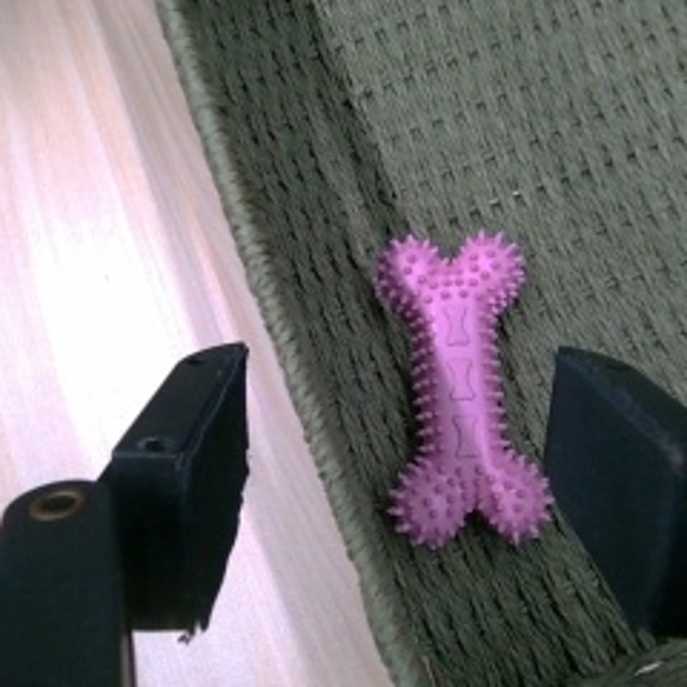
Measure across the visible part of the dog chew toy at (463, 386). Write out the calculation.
Actual span ≈ 9.7 cm
Endpoints: (456, 253), (470, 516)
Span in the image = √((470 - 456)² + (516 - 253)²) = 263 px
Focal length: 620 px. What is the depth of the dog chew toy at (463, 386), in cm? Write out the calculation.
Distance from the camera = focal length · actual span / span in the image = 620 · 9.7 / 263 = 22.9 cm
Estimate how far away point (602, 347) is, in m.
0.252
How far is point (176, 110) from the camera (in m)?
0.298
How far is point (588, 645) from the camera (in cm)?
23.0
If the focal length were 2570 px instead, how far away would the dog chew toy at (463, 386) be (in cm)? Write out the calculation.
Distance from the camera = focal length · actual span / span in the image = 2570 · 9.7 / 263 = 94.8 cm
